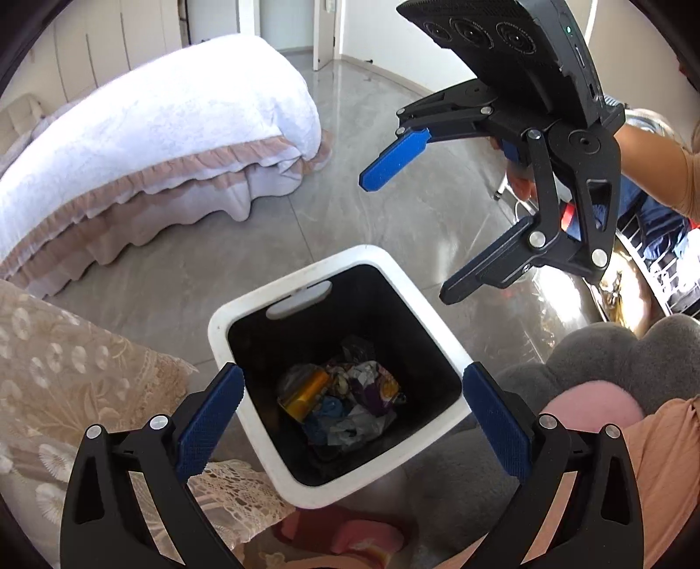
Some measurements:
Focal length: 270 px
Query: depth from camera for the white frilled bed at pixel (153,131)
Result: Close to 0.378m.
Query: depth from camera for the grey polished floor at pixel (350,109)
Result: Close to 1.216m.
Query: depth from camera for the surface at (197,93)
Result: Close to 0.365m.
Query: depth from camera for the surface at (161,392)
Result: Close to 0.254m.
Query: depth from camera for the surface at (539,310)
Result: Close to 0.673m.
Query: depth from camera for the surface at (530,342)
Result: Close to 0.620m.
